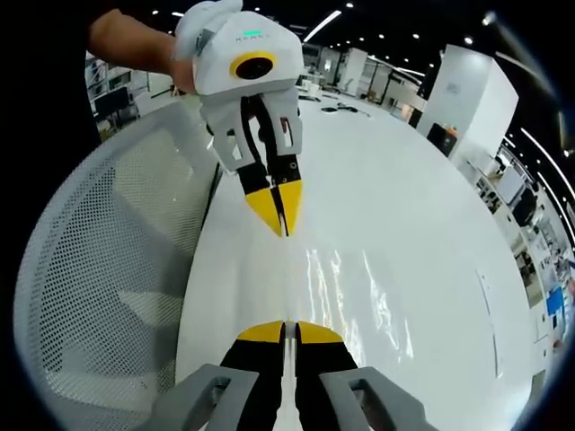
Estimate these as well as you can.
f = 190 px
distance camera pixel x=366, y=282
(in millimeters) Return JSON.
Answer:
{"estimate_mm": 234}
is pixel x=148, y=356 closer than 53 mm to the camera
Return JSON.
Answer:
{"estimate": false}
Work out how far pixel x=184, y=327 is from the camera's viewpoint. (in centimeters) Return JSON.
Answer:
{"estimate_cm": 16.0}
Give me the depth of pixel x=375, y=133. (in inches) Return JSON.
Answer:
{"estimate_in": 26.5}
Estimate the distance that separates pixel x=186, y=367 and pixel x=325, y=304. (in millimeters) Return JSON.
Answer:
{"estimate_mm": 173}
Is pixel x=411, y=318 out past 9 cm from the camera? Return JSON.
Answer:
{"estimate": true}
